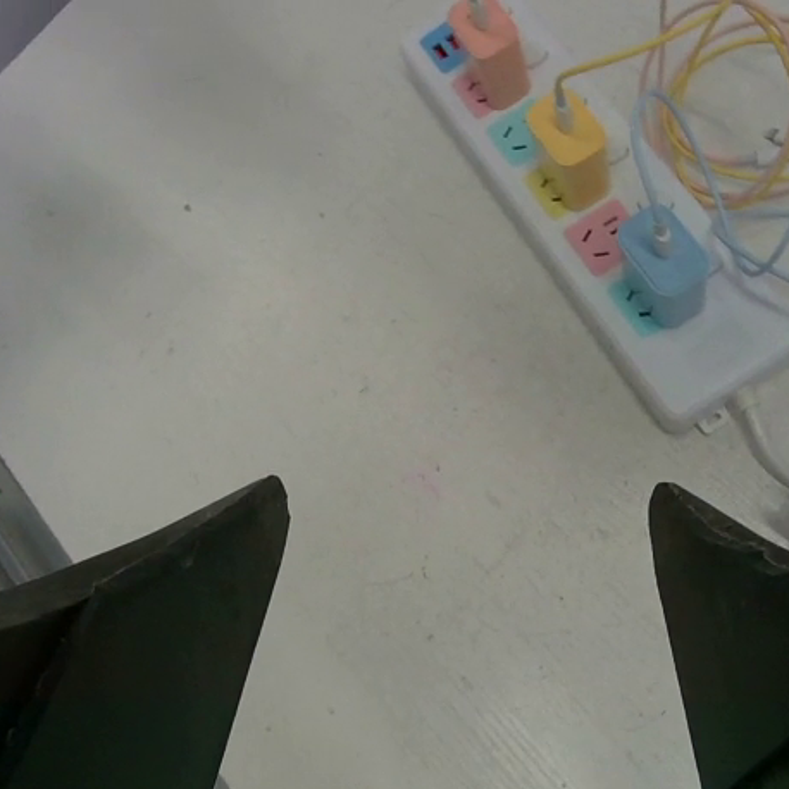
The pink charger at (484, 26) closer than 6 inches to the fingertips?
Answer: No
Tell me the along-axis distance from the gripper's tips to the blue charger plug at (672, 283). Report lengths in inches. No need to be exact. Tell me briefly.
Answer: 6 inches in the pointing direction.
The free pink socket at (469, 90) — depth in inches? No need to be exact. Tell me briefly.
Answer: About 16 inches.
